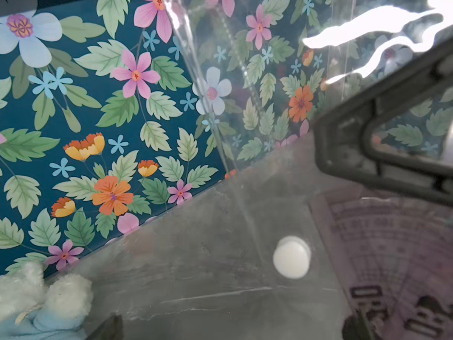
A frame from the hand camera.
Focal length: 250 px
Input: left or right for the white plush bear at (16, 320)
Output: Left.
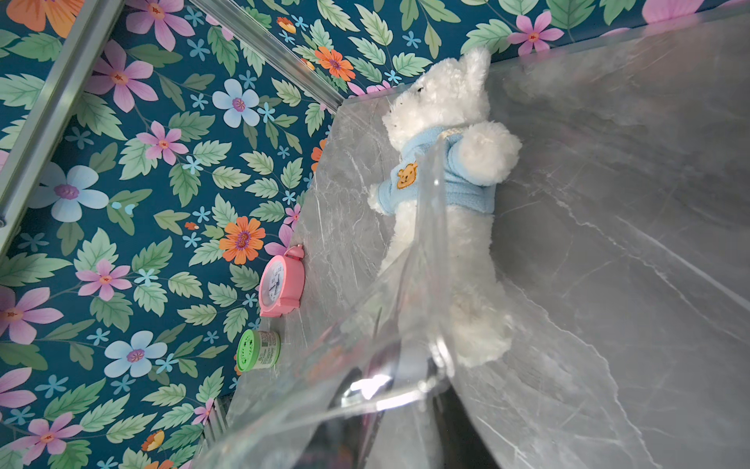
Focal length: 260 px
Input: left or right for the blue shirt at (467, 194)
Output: Right.
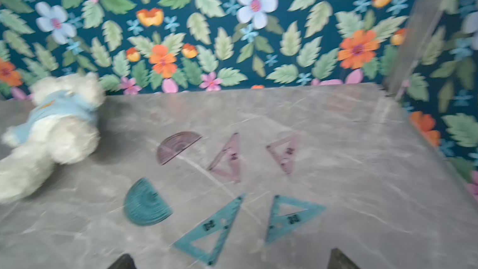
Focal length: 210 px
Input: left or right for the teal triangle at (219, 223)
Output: Left.
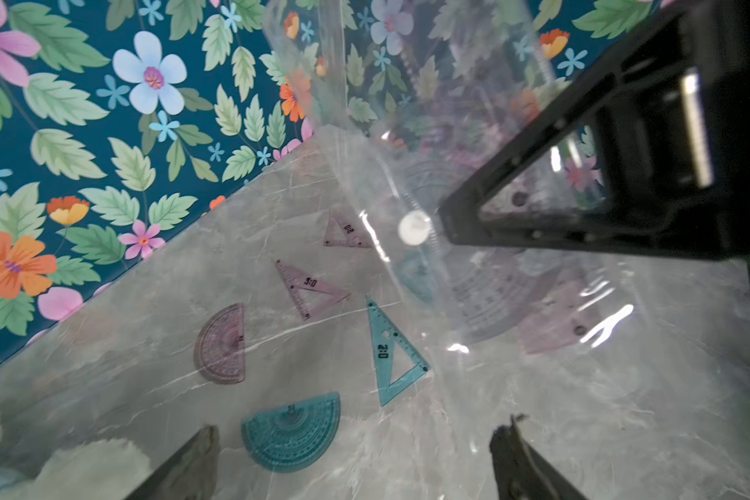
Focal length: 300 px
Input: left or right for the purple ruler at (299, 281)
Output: Left.
